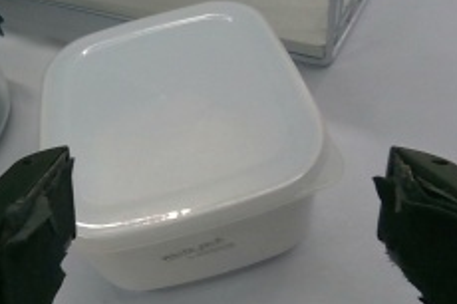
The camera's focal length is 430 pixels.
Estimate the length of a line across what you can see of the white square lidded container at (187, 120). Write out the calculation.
Actual size ≈ 13.1 cm
Opposite edges: (143, 19), (232, 270)
Size in pixels = sqrt((232 - 143)^2 + (270 - 19)^2) = 266 px
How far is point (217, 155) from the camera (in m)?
0.16
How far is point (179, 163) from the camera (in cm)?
16.3
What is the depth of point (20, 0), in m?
0.40
